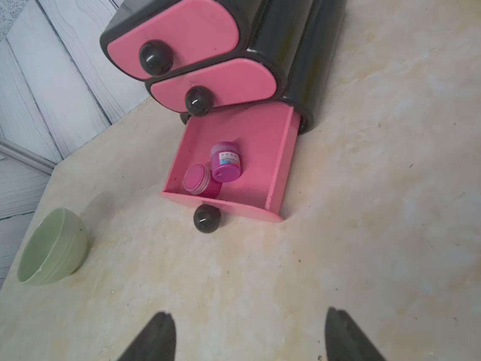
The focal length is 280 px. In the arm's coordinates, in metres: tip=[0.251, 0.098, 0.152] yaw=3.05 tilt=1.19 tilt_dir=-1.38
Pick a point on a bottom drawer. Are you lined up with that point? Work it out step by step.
Bottom drawer: at (260, 126)
Where the gripper would land, going straight down: (374, 347)
Offset right in the image: about -0.077 m
Offset up in the image: about 0.206 m
Image right, in the arm's axes = (cos(yaw), sin(yaw)) = (cos(3.05), sin(3.05)) = (-0.996, 0.091)
Image up, in the arm's axes = (-sin(yaw), cos(yaw)) = (-0.091, -0.996)
Move = offset right * image right + offset up * image up = -0.077 * (-0.996, 0.091) + 0.206 * (-0.091, -0.996) = (0.058, -0.212) m
Target = tip + move = (0.251, 0.098) + (0.058, -0.212) = (0.309, -0.114) m
Length of the move = sqrt(0.058^2 + (-0.212)^2) = 0.220 m
Lined up (within 0.02 m)? 0.220 >= 0.02, so no
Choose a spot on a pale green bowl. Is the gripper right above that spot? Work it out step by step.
Pale green bowl: at (55, 252)
Where the gripper would land, going straight down: (374, 347)
Offset right in the image: about -0.403 m
Offset up in the image: about 0.114 m
Image right, in the arm's axes = (cos(yaw), sin(yaw)) = (cos(3.05), sin(3.05)) = (-0.996, 0.091)
Image up, in the arm's axes = (-sin(yaw), cos(yaw)) = (-0.091, -0.996)
Move = offset right * image right + offset up * image up = -0.403 * (-0.996, 0.091) + 0.114 * (-0.091, -0.996) = (0.391, -0.150) m
Target = tip + move = (0.251, 0.098) + (0.391, -0.150) = (0.642, -0.052) m
Length of the move = sqrt(0.391^2 + (-0.150)^2) = 0.419 m
Lined up (within 0.02 m)? 0.419 >= 0.02, so no
